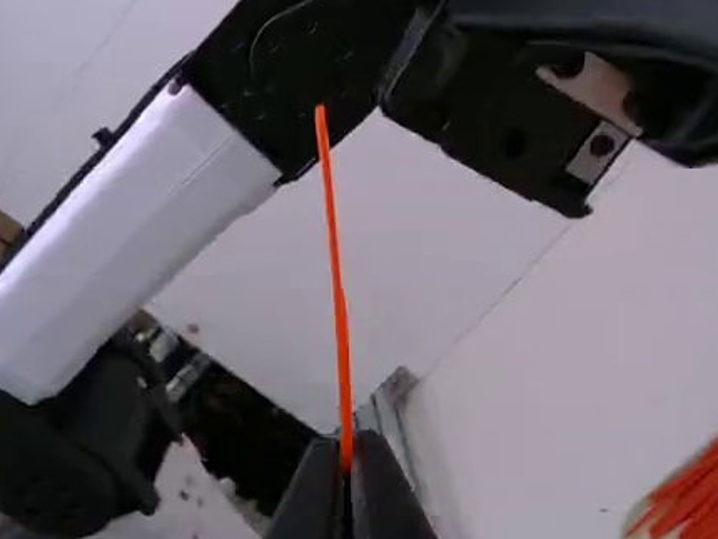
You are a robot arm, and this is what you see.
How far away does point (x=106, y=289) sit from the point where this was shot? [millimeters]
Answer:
278mm.
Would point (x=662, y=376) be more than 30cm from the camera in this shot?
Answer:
Yes.
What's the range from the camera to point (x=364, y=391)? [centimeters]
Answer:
93.9cm.
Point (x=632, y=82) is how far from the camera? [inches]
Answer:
5.1in.
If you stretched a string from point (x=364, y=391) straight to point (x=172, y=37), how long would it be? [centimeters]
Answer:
53.4cm.
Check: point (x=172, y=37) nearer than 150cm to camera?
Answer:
Yes.
